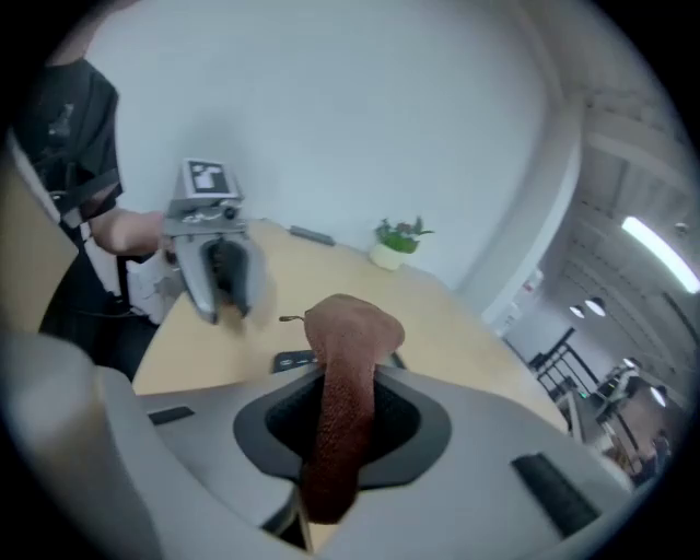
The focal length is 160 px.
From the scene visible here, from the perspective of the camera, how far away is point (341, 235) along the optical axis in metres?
0.65

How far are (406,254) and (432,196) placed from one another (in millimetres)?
329

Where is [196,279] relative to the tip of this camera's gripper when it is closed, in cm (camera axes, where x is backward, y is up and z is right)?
(-1.4, 5.2, -13.4)

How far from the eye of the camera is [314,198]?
541 mm

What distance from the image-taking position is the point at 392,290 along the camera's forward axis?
0.48 meters

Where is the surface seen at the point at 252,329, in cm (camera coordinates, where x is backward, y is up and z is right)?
(-19.0, -6.6, -12.4)

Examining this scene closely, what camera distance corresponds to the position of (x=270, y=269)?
31.5cm

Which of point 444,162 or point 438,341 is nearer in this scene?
point 438,341

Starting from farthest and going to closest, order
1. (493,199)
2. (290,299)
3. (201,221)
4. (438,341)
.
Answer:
(493,199)
(438,341)
(290,299)
(201,221)

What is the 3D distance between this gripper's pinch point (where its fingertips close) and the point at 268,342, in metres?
0.12

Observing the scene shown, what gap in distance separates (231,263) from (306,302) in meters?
0.14

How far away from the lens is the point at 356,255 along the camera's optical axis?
0.60 metres

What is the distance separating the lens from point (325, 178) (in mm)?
512

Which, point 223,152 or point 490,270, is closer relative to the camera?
point 223,152

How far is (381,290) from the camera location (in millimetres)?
446

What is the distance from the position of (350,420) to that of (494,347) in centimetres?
67.6

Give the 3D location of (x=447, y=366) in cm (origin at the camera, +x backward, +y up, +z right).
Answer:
(-28.0, -17.9, 20.2)

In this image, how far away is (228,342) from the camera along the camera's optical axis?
160 mm

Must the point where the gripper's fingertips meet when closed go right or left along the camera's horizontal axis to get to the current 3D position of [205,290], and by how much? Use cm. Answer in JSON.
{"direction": "left", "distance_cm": 12.4}

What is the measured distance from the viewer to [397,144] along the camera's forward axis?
0.50 m

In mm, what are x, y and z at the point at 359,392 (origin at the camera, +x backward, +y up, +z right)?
(-69, -54, 5)

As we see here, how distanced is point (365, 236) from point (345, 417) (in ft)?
2.22

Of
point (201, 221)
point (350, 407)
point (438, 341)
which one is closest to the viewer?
point (350, 407)

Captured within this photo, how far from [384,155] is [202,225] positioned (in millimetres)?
613

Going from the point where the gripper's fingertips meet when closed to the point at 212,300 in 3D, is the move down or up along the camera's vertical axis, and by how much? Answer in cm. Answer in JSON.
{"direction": "up", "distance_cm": 3.4}

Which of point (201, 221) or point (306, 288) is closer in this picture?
point (201, 221)

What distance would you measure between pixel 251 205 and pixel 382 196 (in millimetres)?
487
